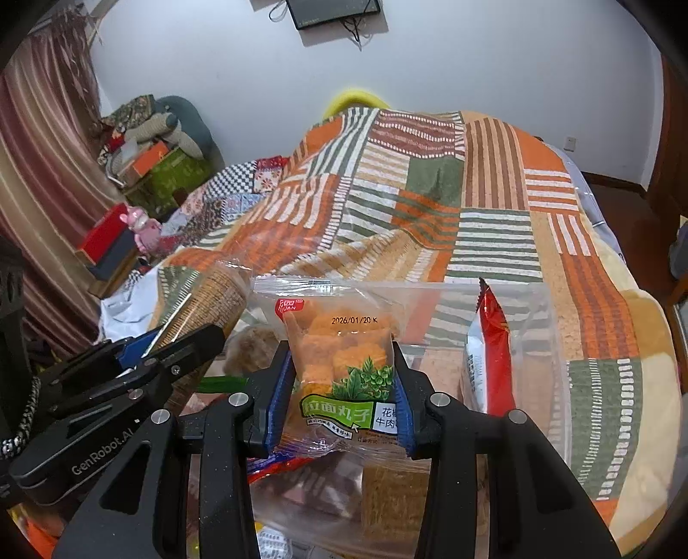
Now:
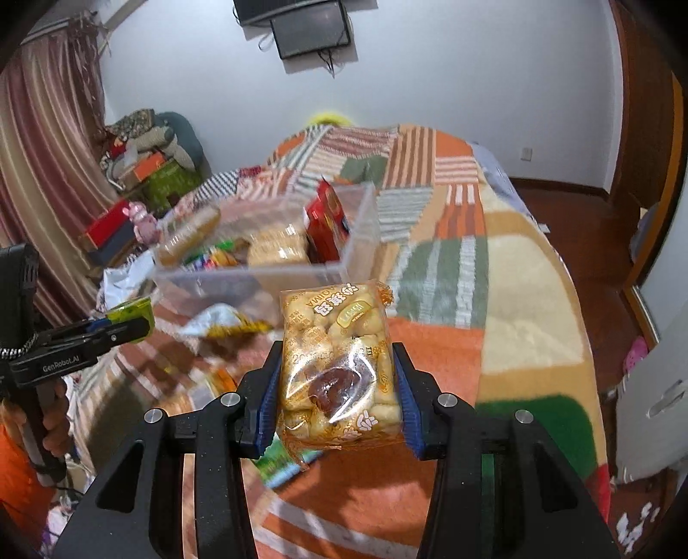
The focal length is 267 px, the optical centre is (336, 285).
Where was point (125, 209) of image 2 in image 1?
[123, 215]
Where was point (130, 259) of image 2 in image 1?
[133, 278]
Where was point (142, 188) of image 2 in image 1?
[145, 183]
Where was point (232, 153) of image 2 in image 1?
[245, 137]
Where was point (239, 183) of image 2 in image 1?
[256, 177]
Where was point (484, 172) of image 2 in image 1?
[577, 193]
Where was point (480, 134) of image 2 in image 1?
[523, 119]
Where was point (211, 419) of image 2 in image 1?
on the gripper
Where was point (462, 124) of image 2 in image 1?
[505, 107]
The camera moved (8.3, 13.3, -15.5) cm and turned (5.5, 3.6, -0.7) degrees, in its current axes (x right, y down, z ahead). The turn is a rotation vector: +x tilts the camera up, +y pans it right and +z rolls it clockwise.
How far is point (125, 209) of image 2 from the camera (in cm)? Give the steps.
In image 1: (123, 215)
Lens distortion: too large to triangulate
Depth by eye ~ 88.3 cm
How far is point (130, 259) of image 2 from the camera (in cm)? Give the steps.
In image 1: (133, 278)
Lens distortion: too large to triangulate
Depth by eye ~ 82.5 cm
